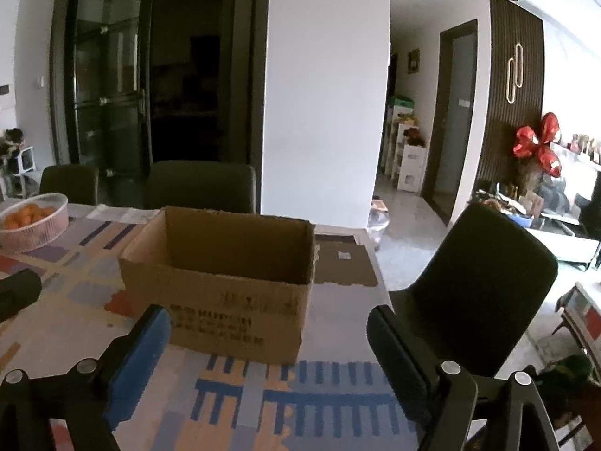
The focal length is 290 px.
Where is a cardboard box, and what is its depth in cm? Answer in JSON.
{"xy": [232, 279], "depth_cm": 29.0}
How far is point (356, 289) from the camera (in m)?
0.516
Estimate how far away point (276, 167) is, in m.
1.474
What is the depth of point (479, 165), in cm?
192.0
